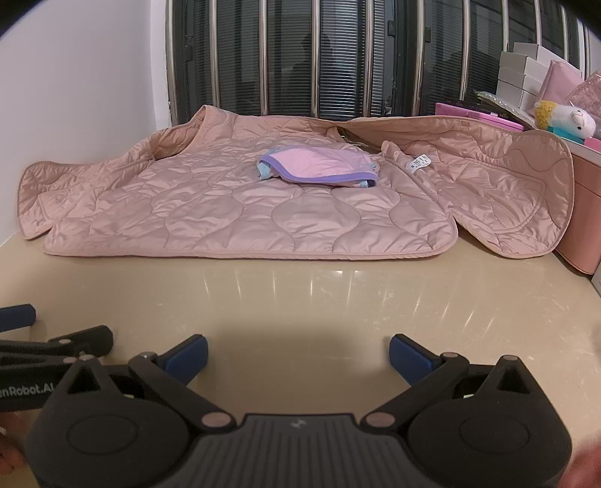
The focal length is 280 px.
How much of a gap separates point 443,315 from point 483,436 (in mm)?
150

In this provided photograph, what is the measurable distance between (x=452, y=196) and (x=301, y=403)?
333 mm

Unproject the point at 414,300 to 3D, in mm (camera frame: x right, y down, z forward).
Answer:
(83, 21, 191)

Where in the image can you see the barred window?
(338,56)

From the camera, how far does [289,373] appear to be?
147 millimetres

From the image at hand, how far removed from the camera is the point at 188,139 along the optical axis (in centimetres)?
56.8

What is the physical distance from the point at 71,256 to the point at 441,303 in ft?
1.205

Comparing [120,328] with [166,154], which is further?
[166,154]

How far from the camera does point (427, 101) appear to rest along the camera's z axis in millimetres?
589

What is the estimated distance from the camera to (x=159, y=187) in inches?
14.16

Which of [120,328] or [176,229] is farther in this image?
[176,229]

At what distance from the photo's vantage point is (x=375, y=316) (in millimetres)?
180

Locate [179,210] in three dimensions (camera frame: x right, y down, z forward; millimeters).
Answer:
(-136, -68, 288)

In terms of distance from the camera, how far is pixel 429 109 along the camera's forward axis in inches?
23.65

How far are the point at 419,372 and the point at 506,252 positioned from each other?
224 mm

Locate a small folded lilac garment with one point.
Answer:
(319, 167)

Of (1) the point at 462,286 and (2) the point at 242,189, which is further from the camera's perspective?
(2) the point at 242,189

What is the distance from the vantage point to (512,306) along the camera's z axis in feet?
0.597

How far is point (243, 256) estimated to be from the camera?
0.228 metres
